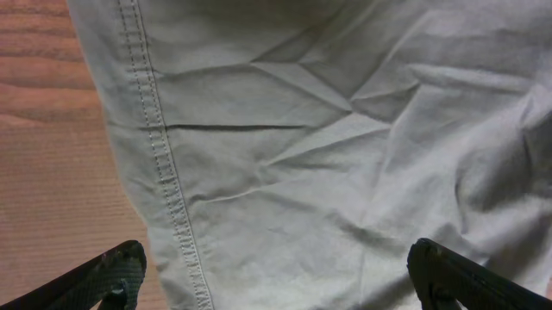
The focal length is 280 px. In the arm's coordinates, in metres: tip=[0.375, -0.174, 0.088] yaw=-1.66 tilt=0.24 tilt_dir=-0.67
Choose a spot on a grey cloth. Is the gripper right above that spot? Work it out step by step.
Grey cloth: at (330, 124)
Going straight down, the gripper lands at: (258, 169)
Error right in the image ≈ 0.048 m
Error up in the image ≈ 0.030 m
Image right, in the arm's axes = (cos(yaw), sin(yaw)) = (cos(-1.66), sin(-1.66)) = (-0.089, -0.996)
Image up, in the arm's axes = (-sin(yaw), cos(yaw)) = (0.996, -0.089)
Move = error right × image right + error up × image up = 0.048 × (-0.089, -0.996) + 0.030 × (0.996, -0.089) = (0.026, -0.050) m
New position = tip + move = (0.375, -0.174) + (0.026, -0.050) = (0.401, -0.224) m
Length of the move = √(0.026² + (-0.050)²) = 0.056 m
Lined up (within 0.02 m)? 0.056 ≥ 0.02, so no
